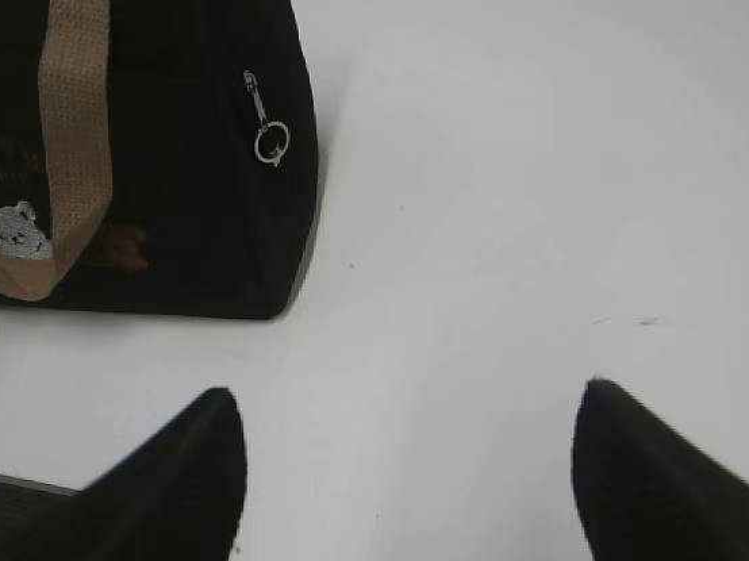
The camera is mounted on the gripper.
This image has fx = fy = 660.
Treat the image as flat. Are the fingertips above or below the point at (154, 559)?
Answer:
In the image, the fingertips are above the point at (154, 559).
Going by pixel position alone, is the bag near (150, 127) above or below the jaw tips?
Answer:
The bag near (150, 127) appears above the jaw tips in the camera image.
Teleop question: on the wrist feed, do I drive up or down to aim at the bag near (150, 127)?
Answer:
Up from the camera's view.
